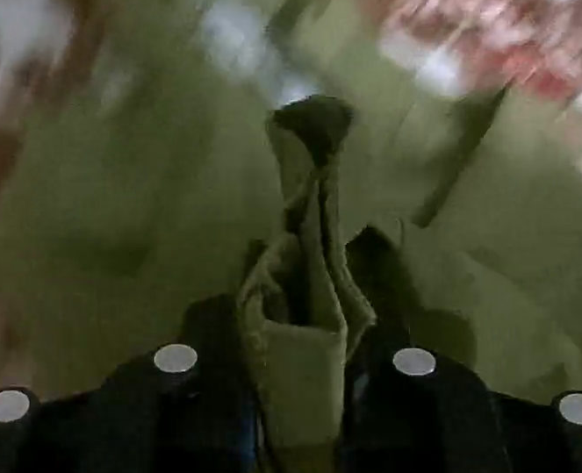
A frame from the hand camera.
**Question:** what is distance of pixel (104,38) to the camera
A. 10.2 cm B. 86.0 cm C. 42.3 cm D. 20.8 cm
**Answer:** C. 42.3 cm

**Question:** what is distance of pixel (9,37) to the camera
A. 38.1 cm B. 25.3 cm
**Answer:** A. 38.1 cm

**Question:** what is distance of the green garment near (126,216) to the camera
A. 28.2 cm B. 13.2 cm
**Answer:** A. 28.2 cm

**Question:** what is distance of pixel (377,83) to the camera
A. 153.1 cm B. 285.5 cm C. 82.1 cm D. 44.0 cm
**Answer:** D. 44.0 cm

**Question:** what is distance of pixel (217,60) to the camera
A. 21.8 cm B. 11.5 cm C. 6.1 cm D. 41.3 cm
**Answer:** D. 41.3 cm

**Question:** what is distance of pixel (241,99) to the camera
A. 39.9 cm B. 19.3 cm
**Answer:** A. 39.9 cm

